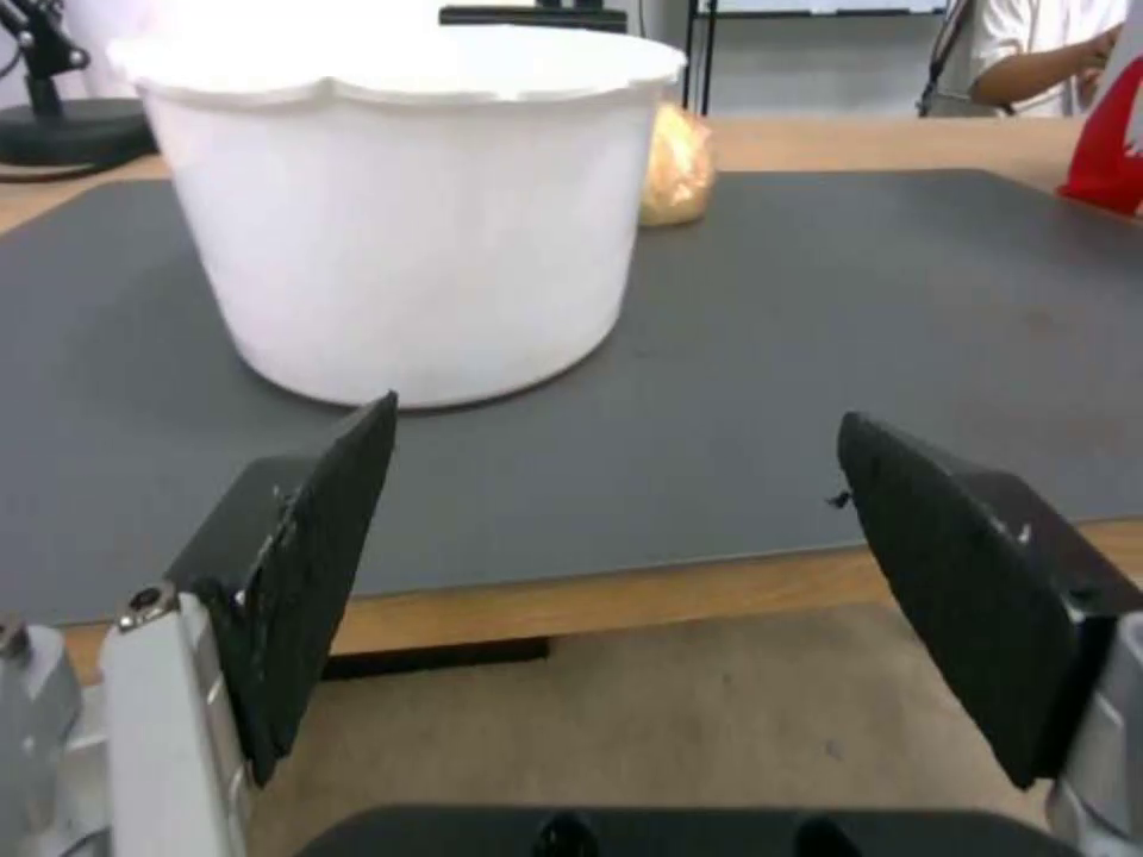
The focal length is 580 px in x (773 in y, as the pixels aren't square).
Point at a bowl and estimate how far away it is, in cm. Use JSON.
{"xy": [405, 214], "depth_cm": 18.9}
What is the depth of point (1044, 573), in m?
0.076
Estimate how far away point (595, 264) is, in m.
0.234
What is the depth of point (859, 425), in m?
0.117
